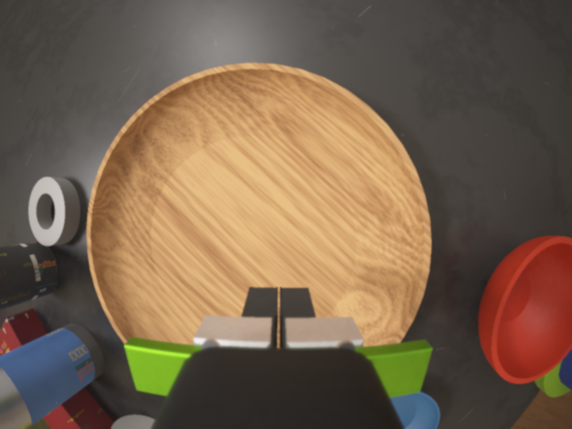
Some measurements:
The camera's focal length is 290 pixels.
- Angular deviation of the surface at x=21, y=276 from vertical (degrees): 0
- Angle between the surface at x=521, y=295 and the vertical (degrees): 90
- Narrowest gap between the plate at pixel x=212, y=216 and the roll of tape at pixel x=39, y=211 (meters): 0.043
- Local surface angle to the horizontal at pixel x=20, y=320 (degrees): 90
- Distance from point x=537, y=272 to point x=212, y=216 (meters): 0.249
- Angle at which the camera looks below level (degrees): 84
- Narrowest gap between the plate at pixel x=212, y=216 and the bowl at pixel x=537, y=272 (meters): 0.044
